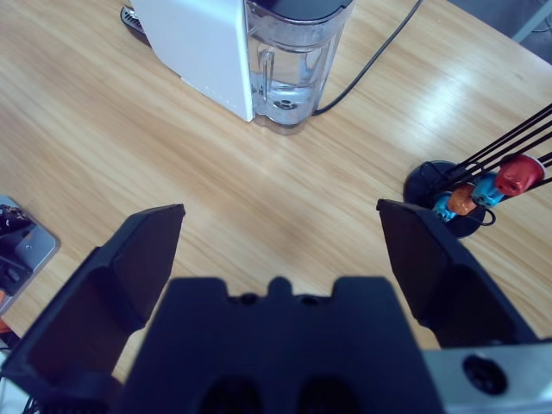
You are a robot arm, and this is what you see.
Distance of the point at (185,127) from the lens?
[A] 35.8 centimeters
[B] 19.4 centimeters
[A]
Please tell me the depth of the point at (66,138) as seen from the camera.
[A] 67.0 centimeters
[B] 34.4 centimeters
[B]
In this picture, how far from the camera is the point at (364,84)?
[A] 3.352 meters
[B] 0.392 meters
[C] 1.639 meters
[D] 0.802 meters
[B]
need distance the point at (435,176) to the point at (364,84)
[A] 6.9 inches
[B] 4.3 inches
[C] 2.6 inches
[A]
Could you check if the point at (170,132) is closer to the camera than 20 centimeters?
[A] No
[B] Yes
[A]
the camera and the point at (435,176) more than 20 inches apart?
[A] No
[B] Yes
[A]
